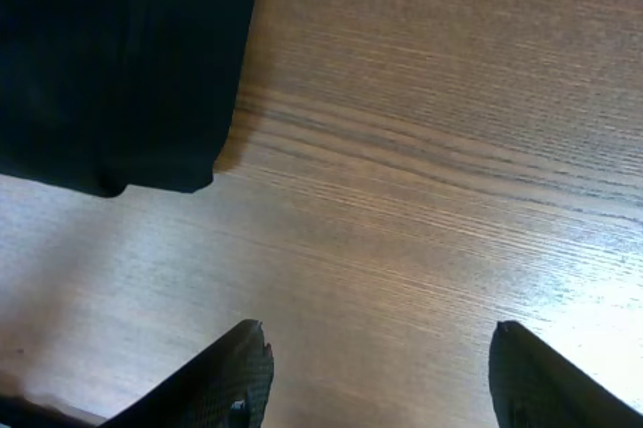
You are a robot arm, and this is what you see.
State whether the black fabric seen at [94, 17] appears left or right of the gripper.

left

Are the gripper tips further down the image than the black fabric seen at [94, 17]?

yes

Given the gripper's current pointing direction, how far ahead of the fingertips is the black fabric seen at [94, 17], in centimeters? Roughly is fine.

19 cm

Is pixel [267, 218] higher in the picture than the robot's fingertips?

yes

